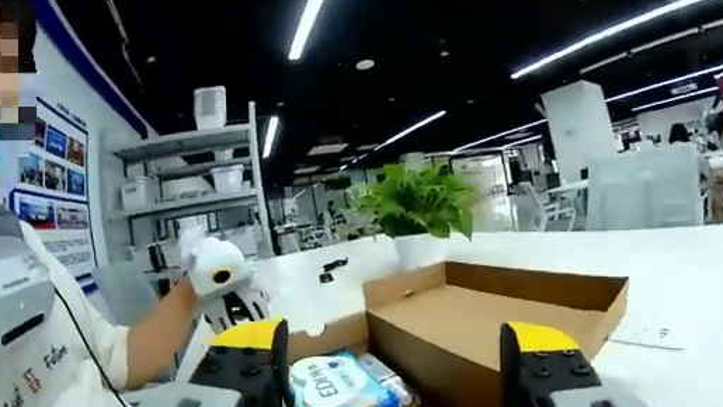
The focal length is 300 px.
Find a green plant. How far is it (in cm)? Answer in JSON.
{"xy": [414, 201], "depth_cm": 79.2}
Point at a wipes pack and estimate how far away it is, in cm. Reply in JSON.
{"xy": [343, 404], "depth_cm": 22.0}
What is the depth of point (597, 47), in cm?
327.7
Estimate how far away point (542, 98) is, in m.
5.05
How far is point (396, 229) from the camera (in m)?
0.80
